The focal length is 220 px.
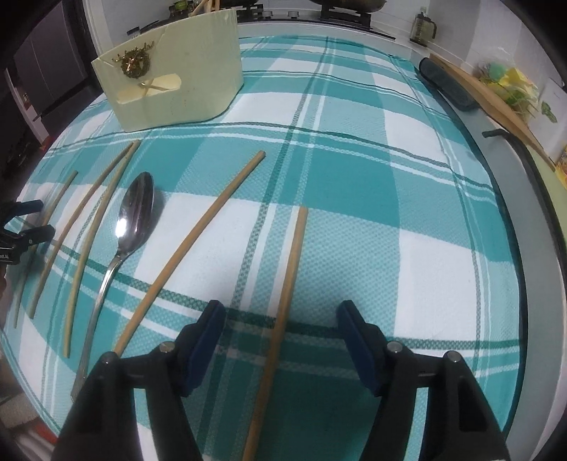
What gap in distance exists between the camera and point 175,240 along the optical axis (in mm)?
140

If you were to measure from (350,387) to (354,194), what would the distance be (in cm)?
13.0

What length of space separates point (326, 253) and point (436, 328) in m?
0.092

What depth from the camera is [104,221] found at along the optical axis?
149 mm

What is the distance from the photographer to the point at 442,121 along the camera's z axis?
0.221m

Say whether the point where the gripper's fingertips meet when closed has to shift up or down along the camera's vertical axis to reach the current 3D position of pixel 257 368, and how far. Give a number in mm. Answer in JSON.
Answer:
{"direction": "down", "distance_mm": 31}

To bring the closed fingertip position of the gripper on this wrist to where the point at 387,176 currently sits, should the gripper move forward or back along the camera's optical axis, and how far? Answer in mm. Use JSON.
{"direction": "forward", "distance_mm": 32}

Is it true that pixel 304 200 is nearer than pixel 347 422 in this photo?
No

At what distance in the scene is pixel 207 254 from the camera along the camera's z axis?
134 millimetres

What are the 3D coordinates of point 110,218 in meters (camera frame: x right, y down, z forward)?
(-0.150, -0.024, 0.150)

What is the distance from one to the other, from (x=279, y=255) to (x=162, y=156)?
15.5 cm

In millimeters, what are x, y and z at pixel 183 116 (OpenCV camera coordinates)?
(-107, -143, 193)

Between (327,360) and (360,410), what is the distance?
0.039 metres

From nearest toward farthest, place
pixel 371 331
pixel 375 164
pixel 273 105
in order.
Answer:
pixel 371 331
pixel 375 164
pixel 273 105

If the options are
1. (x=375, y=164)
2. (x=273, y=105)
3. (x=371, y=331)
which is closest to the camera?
(x=371, y=331)

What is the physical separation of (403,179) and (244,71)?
0.300m

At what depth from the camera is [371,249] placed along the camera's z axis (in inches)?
5.24

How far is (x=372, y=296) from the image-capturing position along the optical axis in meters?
0.120

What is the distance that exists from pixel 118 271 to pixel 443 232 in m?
0.253

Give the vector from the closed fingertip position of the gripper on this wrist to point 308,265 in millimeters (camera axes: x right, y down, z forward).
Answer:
(16, -25, 1)

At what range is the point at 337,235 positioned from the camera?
13.8 cm

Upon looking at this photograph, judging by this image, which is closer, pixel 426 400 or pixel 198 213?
pixel 426 400

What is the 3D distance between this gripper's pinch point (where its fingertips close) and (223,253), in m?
0.049

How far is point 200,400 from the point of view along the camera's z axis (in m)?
0.096

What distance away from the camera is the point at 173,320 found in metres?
0.116

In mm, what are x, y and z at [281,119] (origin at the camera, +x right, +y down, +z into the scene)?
(2, -129, 196)

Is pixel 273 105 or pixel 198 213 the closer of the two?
pixel 198 213
